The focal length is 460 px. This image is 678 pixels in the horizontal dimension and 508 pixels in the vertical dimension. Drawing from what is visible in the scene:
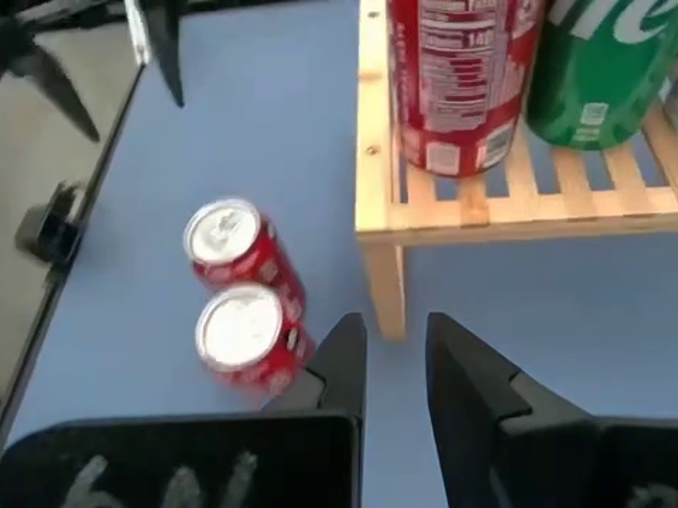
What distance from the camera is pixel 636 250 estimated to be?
38.7cm

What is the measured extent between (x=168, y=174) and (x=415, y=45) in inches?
15.96

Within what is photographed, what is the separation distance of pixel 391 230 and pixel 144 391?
0.244 m

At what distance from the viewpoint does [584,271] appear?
1.266 ft

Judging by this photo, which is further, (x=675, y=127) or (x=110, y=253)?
(x=110, y=253)

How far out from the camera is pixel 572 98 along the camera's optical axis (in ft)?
0.709

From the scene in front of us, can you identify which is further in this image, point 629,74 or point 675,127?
point 675,127

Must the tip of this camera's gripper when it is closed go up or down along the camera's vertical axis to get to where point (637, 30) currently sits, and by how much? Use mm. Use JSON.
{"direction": "up", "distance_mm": 109}

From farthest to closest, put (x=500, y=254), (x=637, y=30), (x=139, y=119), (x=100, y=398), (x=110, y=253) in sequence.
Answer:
1. (x=139, y=119)
2. (x=110, y=253)
3. (x=500, y=254)
4. (x=100, y=398)
5. (x=637, y=30)

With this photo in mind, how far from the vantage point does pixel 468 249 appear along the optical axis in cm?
41.5

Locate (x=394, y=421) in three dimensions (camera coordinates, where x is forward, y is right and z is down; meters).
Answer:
(0.341, 0.043, 0.127)

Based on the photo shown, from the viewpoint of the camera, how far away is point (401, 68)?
208 mm

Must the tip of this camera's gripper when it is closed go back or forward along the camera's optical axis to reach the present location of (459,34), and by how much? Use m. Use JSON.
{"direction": "forward", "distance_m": 0.066}

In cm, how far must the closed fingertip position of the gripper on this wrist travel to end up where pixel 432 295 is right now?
29.6

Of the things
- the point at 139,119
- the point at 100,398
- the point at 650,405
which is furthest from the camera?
the point at 139,119

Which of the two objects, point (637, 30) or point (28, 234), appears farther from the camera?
point (28, 234)

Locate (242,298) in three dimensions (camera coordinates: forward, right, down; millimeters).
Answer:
(275, -57, 27)

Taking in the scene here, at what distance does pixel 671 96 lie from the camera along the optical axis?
0.241 meters

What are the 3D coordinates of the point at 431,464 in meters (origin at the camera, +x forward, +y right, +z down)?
(0.322, 0.067, 0.152)

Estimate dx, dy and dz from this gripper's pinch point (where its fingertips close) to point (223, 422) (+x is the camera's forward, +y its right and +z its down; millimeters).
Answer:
(-71, -25, -5)

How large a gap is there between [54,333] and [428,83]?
1.275 feet

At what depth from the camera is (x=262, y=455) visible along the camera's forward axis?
3.5cm

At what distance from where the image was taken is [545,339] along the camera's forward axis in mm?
361

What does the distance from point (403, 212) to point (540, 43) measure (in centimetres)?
10.6

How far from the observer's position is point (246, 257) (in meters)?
0.290

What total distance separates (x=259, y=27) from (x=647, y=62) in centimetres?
60.5

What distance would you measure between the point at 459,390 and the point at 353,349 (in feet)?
0.065
